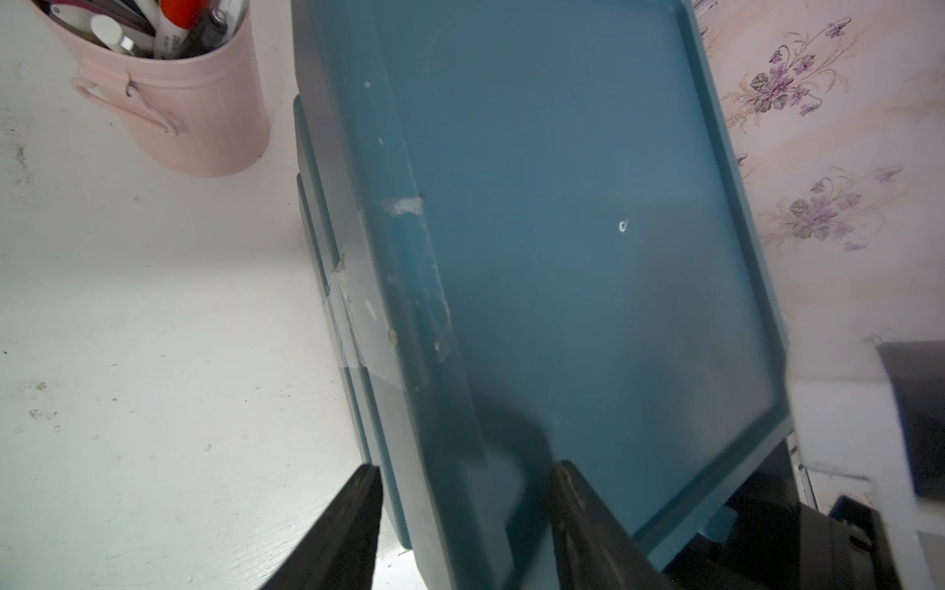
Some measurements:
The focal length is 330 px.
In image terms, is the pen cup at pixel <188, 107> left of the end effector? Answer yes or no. yes
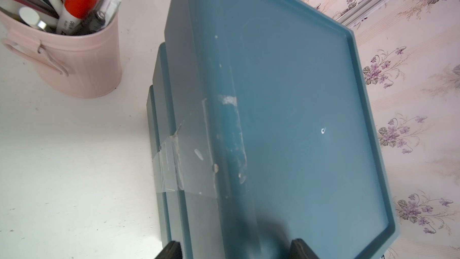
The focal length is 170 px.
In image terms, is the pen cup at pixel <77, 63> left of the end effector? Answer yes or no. yes
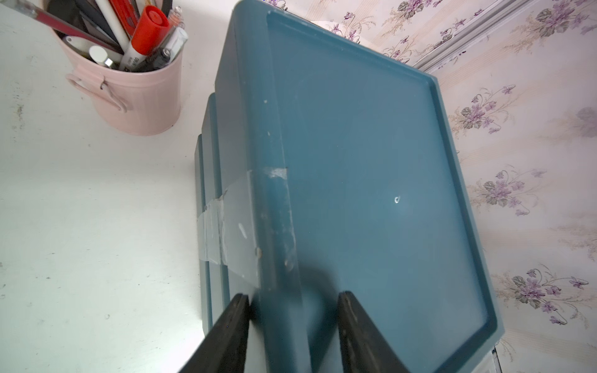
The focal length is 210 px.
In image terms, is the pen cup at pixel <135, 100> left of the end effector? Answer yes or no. yes
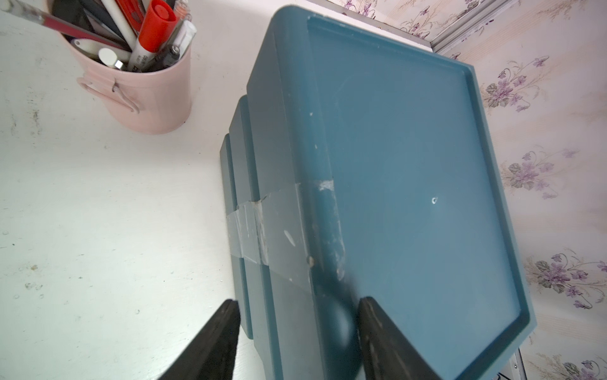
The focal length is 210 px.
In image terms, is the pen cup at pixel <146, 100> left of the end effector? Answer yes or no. yes
